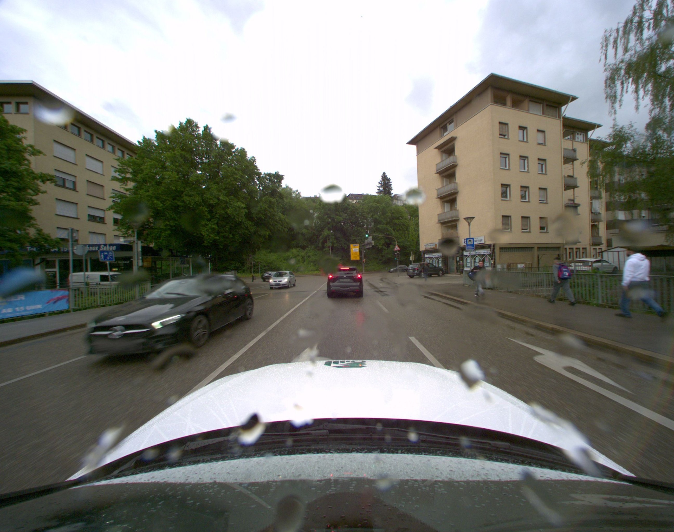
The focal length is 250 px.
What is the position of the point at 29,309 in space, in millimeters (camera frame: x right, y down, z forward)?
(-11121, 1587, 8980)

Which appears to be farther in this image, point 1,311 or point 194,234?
point 194,234

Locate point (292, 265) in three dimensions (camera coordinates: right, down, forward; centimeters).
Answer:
(-1206, 21, 6124)

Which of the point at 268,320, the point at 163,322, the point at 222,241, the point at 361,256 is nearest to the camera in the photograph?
the point at 163,322

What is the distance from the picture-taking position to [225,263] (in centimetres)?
2581

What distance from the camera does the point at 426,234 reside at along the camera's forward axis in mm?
31940

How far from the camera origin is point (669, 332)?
16.1 feet

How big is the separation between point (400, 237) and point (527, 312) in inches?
2276

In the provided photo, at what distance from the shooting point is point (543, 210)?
24.7 meters

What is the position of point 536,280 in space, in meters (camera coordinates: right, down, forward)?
(7.92, 0.62, 10.27)

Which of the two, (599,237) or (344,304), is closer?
(344,304)

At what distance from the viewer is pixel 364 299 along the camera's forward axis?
1180 centimetres

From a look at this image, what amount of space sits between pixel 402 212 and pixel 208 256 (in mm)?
53993

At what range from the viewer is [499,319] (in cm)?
693

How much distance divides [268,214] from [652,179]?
91.5ft

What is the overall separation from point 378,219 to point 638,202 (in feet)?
160

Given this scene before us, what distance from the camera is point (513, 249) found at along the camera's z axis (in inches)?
934

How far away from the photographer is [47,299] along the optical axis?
9.52m

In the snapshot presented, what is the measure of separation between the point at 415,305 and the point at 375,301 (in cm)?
190

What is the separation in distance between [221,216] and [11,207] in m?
11.4

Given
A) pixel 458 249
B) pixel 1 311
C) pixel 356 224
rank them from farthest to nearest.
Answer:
1. pixel 356 224
2. pixel 458 249
3. pixel 1 311

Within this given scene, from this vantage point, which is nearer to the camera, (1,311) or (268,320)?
(268,320)

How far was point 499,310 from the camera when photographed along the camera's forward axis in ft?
25.4
